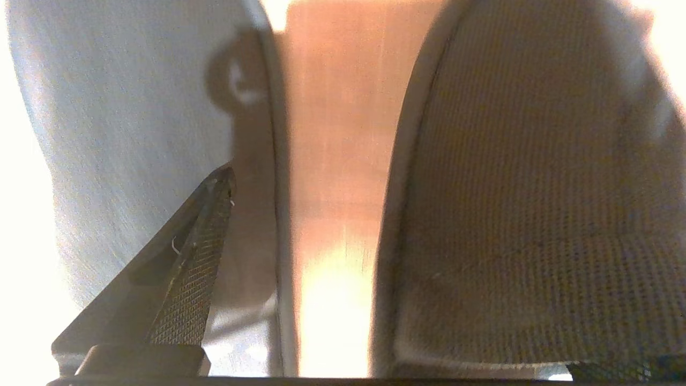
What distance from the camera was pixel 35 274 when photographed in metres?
0.155

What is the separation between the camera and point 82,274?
0.495ft

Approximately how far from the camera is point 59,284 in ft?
0.510

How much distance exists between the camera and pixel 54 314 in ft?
0.526
